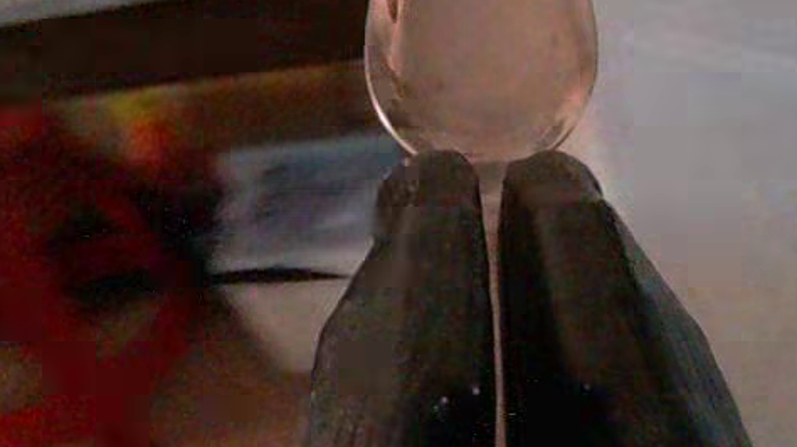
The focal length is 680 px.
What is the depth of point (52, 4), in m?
0.497
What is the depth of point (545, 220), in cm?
7.4
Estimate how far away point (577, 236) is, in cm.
7.1
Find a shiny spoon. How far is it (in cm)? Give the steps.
Position in the image: (481, 10)
Endpoints: (368, 81), (561, 141)
Size in pixels = √((561 − 368)² + (141 − 81)²) = 202 px
Physical size ≈ 3.9 cm
Depth = focal length × physical size ÷ size in pixels = 680 × 3.9 ÷ 202 = 13.1 cm
